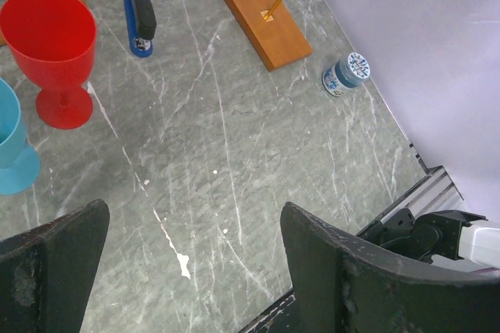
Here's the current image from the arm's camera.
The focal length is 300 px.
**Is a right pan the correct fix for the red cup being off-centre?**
no

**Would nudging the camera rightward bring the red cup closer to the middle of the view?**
no

